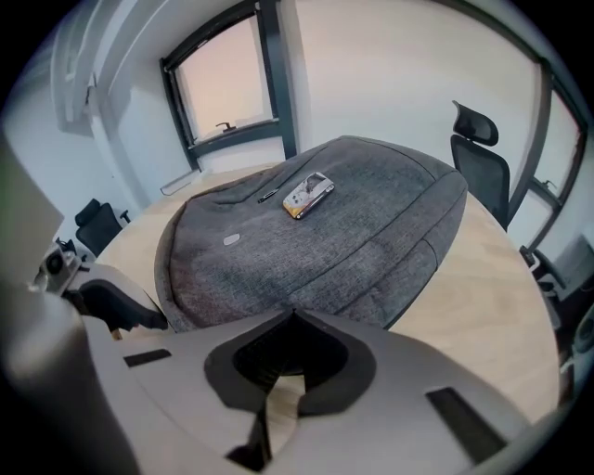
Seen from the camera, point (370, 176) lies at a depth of 166mm.
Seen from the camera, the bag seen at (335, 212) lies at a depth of 162mm.
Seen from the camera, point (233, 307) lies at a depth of 110mm.
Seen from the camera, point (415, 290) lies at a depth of 93mm.
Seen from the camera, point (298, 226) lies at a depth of 169mm.
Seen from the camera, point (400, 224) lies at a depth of 127mm.
